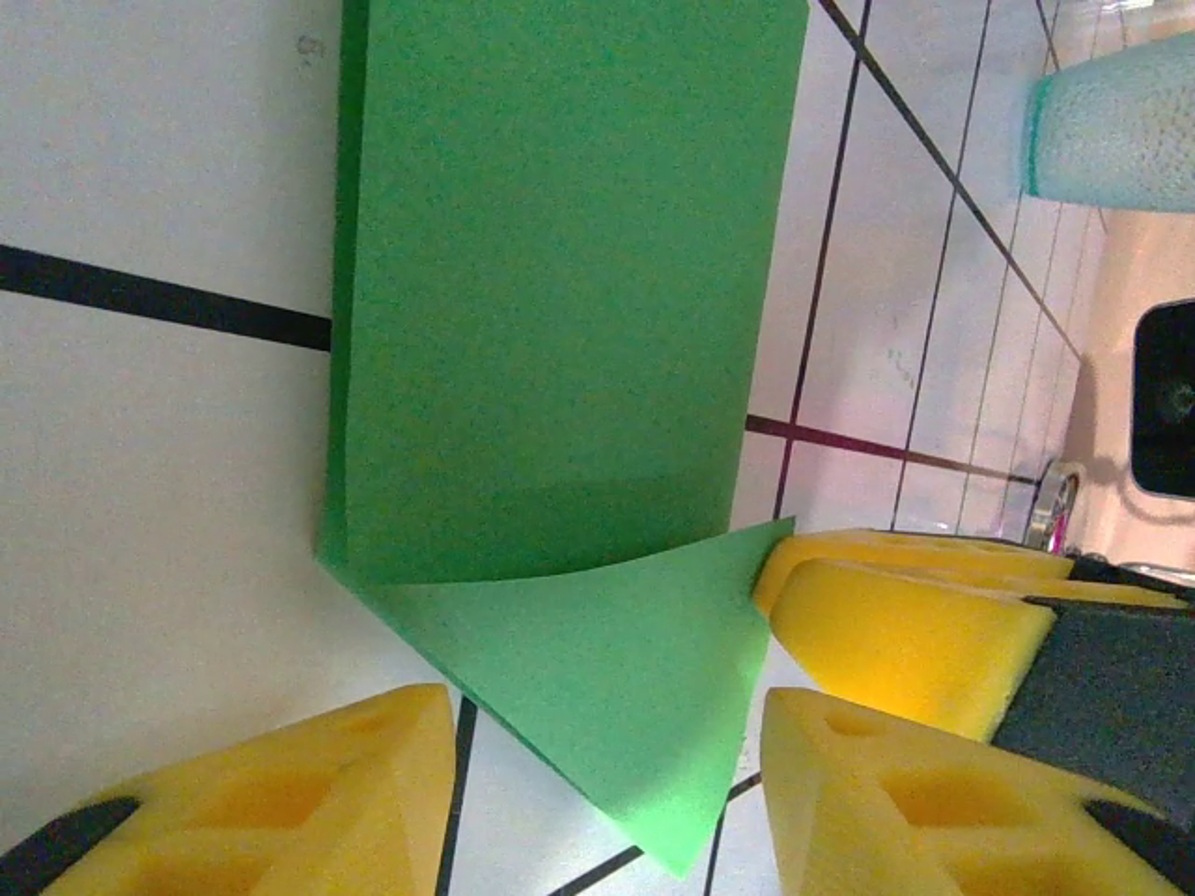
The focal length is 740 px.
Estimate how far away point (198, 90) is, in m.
0.075
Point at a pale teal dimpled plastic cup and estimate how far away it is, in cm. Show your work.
Location: (1110, 131)
Endpoints: (1110, 56), (1110, 206)
Span in pixels = 206 - 56 = 150 px
Physical span ≈ 6.0 cm
Distance from the camera = focal length * physical span / span in pixels = 740 * 6.0 / 150 = 29.6 cm
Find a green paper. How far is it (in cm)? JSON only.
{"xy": [562, 168], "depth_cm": 11.3}
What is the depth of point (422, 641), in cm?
10.3
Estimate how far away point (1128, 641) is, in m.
0.106
